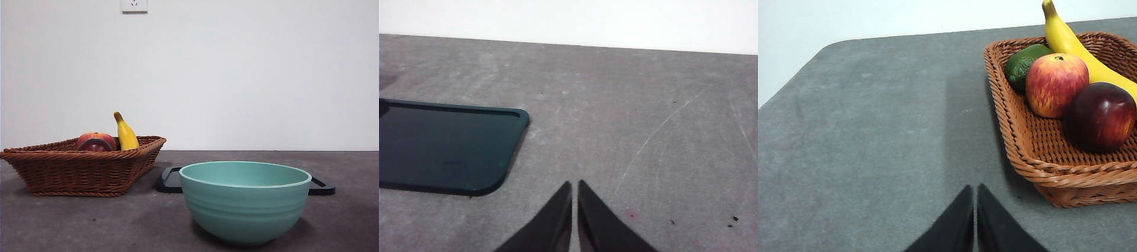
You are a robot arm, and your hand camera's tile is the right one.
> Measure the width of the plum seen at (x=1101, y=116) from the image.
Maybe 0.059 m.
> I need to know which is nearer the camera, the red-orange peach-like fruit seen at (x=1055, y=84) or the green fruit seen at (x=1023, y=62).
That's the red-orange peach-like fruit.
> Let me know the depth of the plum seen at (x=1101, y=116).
Maybe 0.274 m.
